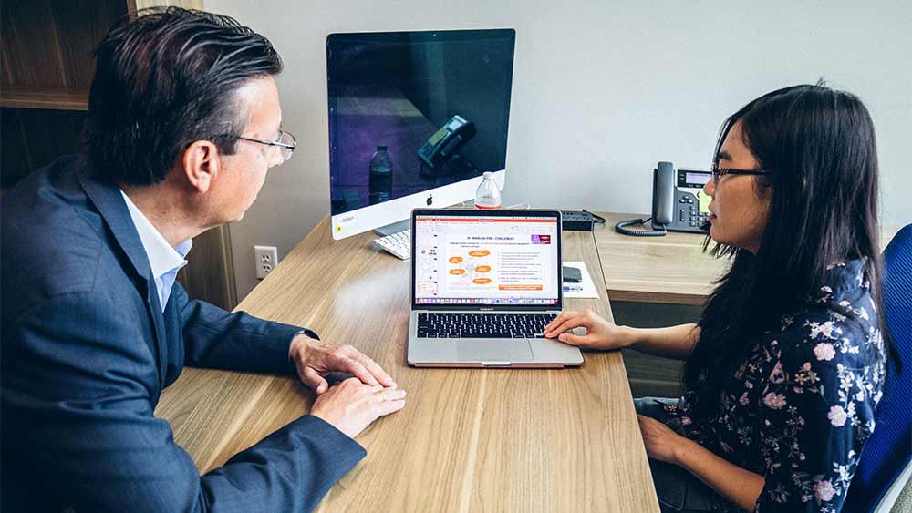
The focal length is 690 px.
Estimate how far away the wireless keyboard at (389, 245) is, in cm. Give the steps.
Edges: (372, 243), (410, 243)
Actual size ≈ 10.1 cm
Size in pixels = 410 - 372 = 38 px
Distance = focal length × actual size / size in pixels = 690 × 10.1 / 38 = 183.4 cm
